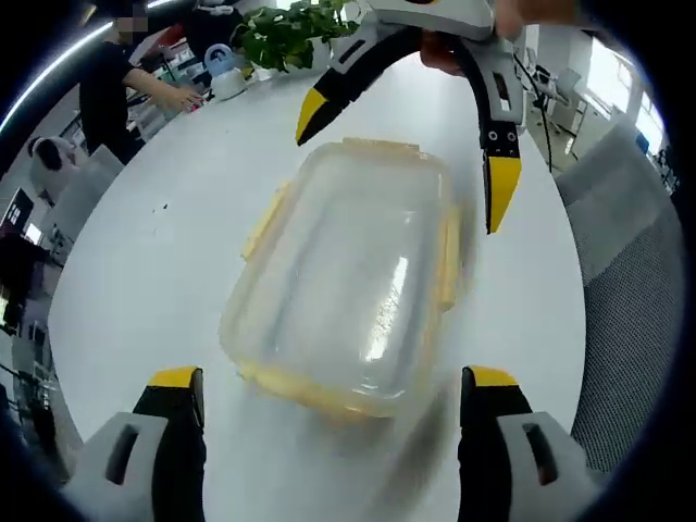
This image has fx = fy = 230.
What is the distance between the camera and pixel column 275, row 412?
14.5 cm

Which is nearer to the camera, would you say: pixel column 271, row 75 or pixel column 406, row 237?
Pixel column 406, row 237

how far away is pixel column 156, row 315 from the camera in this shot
19.8 cm

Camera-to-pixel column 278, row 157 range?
29.3 cm

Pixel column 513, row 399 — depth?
6.1 cm

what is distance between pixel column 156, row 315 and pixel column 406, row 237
28.7 cm

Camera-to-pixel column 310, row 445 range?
13.0 cm

